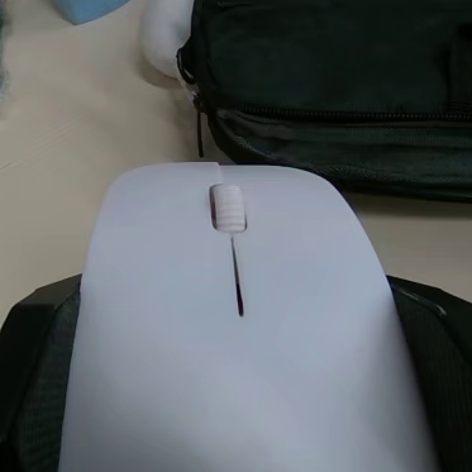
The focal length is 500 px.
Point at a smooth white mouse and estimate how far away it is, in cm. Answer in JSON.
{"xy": [261, 419], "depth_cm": 7.0}
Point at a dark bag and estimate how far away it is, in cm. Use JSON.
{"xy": [399, 65], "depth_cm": 22.0}
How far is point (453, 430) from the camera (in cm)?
6.8
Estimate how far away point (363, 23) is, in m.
0.238
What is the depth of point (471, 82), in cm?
20.9
